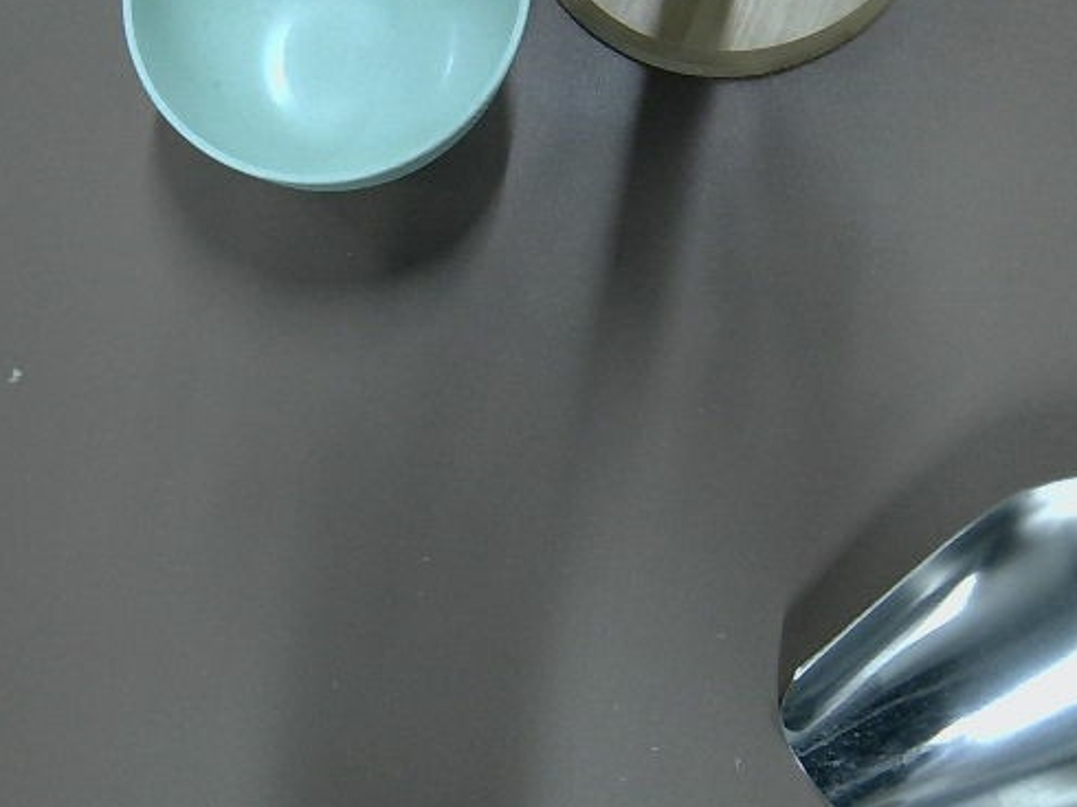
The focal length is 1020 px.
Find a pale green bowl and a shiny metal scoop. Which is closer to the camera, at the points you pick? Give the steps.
Pale green bowl: pixel (328, 14), depth ≈ 37.6 cm
Shiny metal scoop: pixel (976, 713), depth ≈ 32.0 cm
Compare the depths: 32.0 < 37.6
Closer to the camera: shiny metal scoop
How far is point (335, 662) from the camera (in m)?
0.360
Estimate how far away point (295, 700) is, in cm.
36.0
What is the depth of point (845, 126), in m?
0.361
